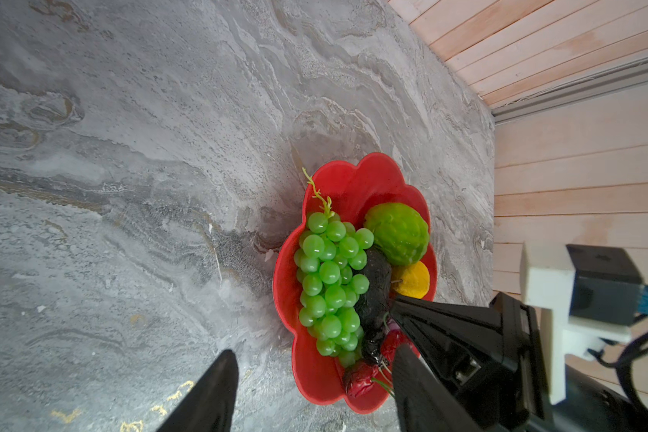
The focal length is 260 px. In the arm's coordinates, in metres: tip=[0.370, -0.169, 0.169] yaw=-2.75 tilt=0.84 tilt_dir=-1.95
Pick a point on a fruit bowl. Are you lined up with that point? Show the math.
Fruit bowl: at (313, 374)
Spot straight below the gripper: (197, 294)
Error right in the picture ≈ 0.091 m
Error up in the picture ≈ -0.071 m
Picture right, in the arm's axes = (cos(yaw), sin(yaw)) = (cos(-2.75), sin(-2.75)) = (-0.924, -0.382)
Picture up, in the arm's axes = (-sin(yaw), cos(yaw)) = (0.382, -0.924)
Move = error right × picture right + error up × picture up = 0.091 × (-0.924, -0.382) + (-0.071) × (0.382, -0.924) = (-0.111, 0.031) m
New position = tip + move = (0.370, -0.169) + (-0.111, 0.031) = (0.259, -0.138) m
Distance to move = √((-0.111)² + 0.031²) = 0.115 m
Lined up (within 0.02 m)? 0.115 ≥ 0.02, so no
